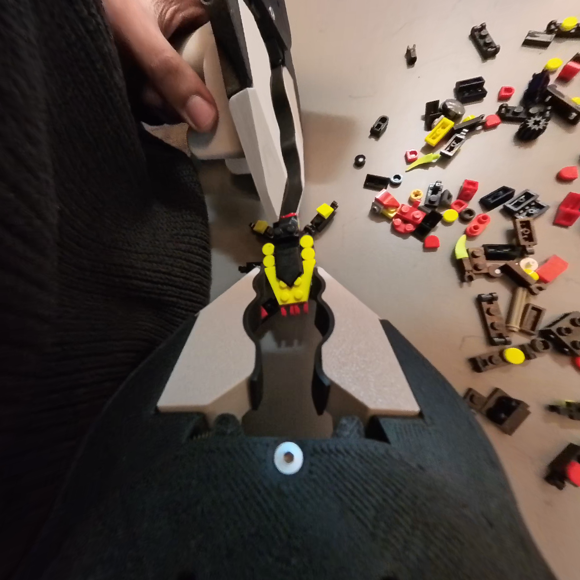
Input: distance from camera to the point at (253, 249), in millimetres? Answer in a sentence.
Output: The estimated depth of the point at (253, 249) from the camera is 181 mm.
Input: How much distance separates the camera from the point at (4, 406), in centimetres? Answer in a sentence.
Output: Seen from the camera, the point at (4, 406) lies at a depth of 7.3 cm.
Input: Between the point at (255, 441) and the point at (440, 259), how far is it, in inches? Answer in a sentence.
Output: The actual distance between the point at (440, 259) and the point at (255, 441) is close to 5.9 in.
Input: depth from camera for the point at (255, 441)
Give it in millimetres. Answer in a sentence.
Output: The estimated depth of the point at (255, 441) from the camera is 53 mm.
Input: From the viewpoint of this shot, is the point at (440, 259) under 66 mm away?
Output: no
